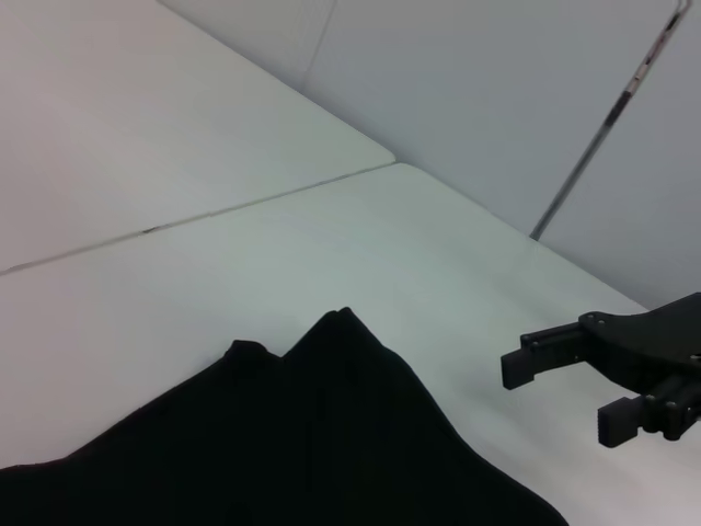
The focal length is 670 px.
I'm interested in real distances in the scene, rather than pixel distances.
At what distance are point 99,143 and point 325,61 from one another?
1.374 feet

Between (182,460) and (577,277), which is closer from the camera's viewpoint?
(182,460)

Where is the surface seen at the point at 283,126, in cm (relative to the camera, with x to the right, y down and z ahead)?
(-7.1, -16.8, 79.8)

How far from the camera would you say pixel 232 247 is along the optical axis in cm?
52.7

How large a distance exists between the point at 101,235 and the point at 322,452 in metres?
0.22

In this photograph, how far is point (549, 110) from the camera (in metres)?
0.79

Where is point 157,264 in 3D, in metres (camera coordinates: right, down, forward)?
(-0.130, -0.002, 0.467)

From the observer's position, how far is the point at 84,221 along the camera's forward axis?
47.3cm

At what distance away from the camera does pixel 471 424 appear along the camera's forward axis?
0.46m

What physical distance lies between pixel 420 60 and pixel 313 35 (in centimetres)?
15.7

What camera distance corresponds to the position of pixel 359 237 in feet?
2.09

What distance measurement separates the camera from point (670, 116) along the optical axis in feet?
2.41

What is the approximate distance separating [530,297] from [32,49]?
22.07 inches

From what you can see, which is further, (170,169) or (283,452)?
(170,169)

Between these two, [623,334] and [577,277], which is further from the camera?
[577,277]

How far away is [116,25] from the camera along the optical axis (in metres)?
0.83

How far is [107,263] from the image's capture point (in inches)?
17.52
